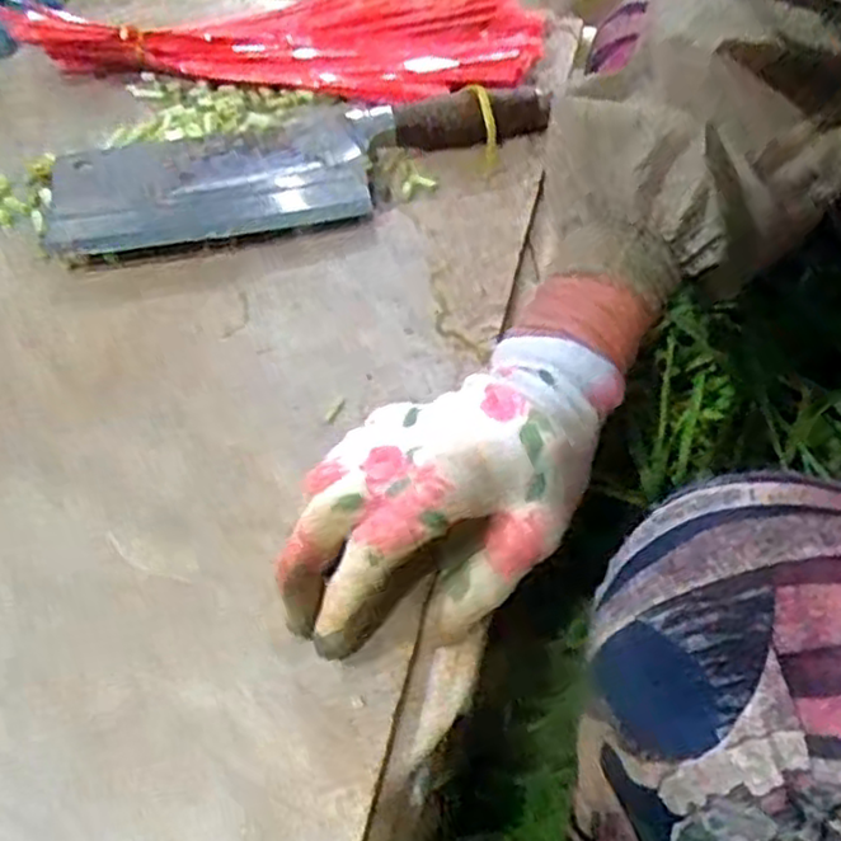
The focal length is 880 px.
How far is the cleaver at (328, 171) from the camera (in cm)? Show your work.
Endpoints: (44, 215), (543, 129)
Physical span ≈ 29.4 cm
Span in the image = sqrt((543 - 44)^2 + (215 - 129)^2) = 506 px
Distance = focal length * physical span / span in the image = 880 * 29.4 / 506 = 51.1 cm
